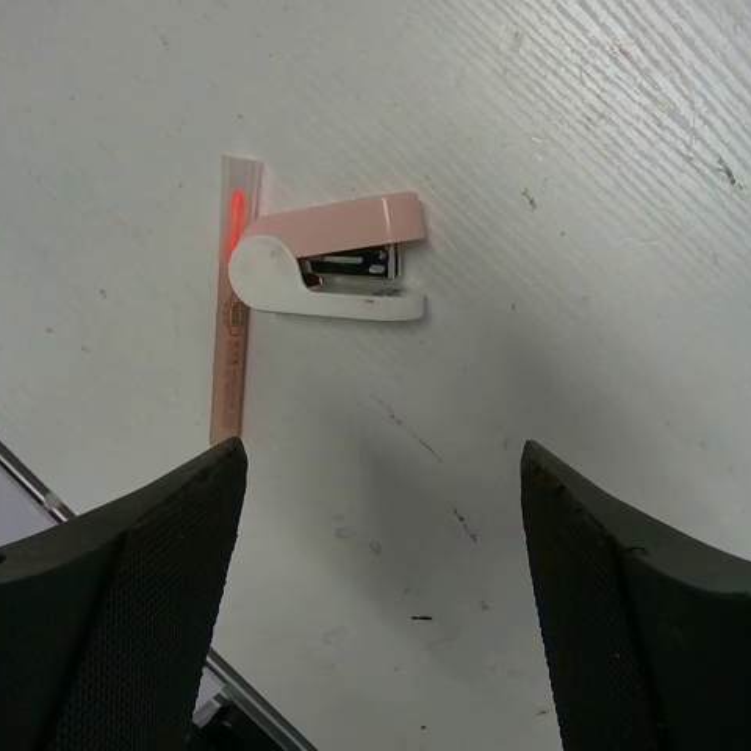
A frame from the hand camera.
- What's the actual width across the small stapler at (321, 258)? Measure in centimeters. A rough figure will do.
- 4 cm
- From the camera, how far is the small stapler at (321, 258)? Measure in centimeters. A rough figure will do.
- 21 cm
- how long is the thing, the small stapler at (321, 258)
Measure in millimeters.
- 57 mm
